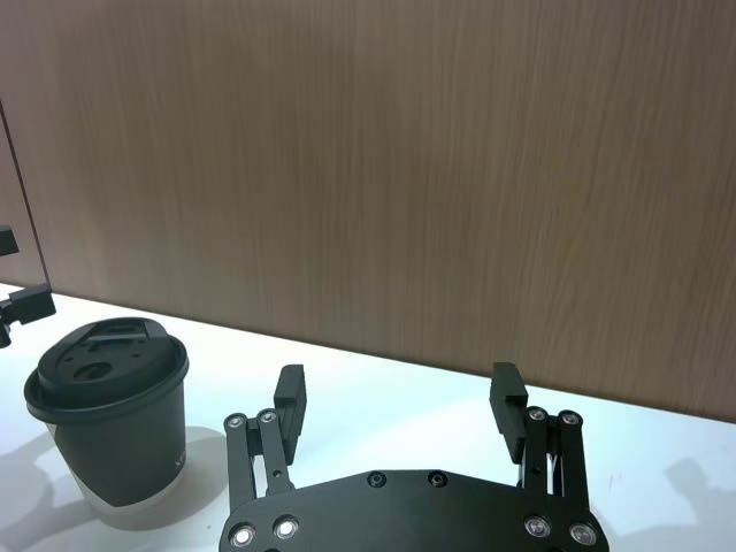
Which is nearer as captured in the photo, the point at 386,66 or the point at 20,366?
the point at 386,66

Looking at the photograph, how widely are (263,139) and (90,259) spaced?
30.4 centimetres

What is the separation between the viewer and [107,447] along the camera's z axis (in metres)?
0.254

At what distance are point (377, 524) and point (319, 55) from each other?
366 millimetres

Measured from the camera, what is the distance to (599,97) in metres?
0.321

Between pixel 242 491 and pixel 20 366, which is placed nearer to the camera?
pixel 242 491

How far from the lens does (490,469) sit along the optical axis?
0.330m

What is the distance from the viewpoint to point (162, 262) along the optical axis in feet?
1.710

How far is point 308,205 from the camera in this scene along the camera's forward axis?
17.00 inches

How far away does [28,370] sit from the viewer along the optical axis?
0.436 meters

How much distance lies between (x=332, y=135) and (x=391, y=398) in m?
0.240

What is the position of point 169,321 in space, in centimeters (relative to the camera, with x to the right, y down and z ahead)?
(-23.9, 5.3, 53.6)

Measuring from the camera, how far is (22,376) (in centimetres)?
42.8

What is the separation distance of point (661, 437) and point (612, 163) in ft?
0.726

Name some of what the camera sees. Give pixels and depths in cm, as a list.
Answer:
- cup [109, 427]: 24.7 cm

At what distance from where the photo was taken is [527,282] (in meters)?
0.391

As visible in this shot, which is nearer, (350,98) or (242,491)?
(242,491)

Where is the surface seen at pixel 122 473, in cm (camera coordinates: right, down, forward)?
(-14.8, 11.8, 26.8)
